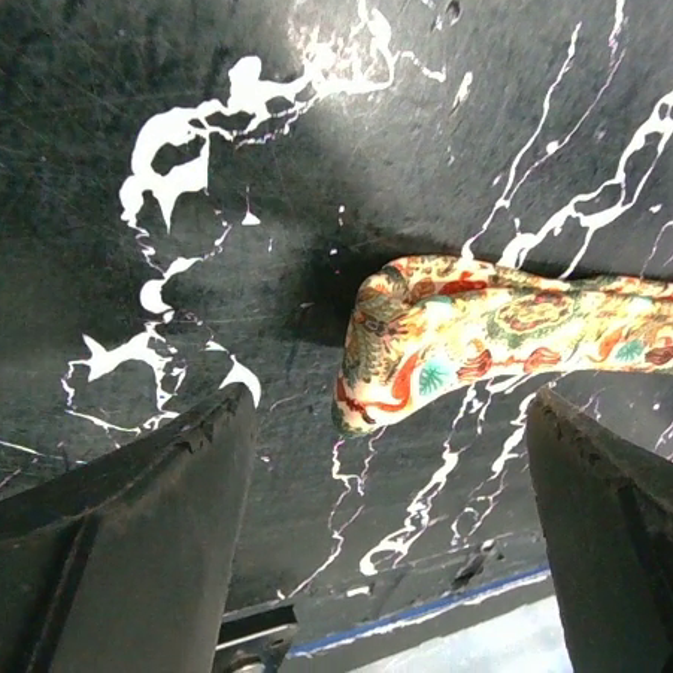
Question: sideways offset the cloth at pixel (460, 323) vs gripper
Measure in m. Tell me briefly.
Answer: Approximately 0.02 m to the right.

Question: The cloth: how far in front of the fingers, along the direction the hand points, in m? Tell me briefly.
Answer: Around 0.03 m forward.

